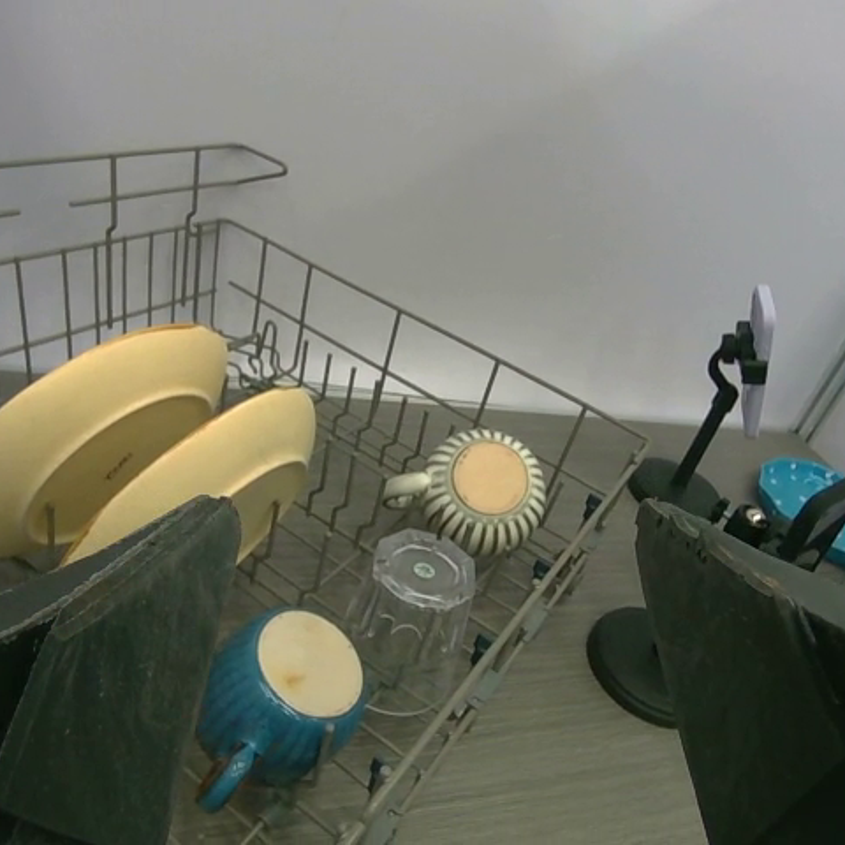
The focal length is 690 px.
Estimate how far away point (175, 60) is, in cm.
59.9
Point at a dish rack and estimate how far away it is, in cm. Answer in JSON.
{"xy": [4, 289], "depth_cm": 67.0}
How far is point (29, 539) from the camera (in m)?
0.407
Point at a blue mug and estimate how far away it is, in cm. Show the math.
Location: (286, 687)
Opposite edges: (243, 627), (295, 781)
Apparent size = √((295 − 243)² + (781 − 627)²) = 163 px
Actual size ≈ 8.0 cm
Depth = focal length × actual size ÷ apparent size = 690 × 8.0 ÷ 163 = 33.9 cm
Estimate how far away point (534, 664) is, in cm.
54.6
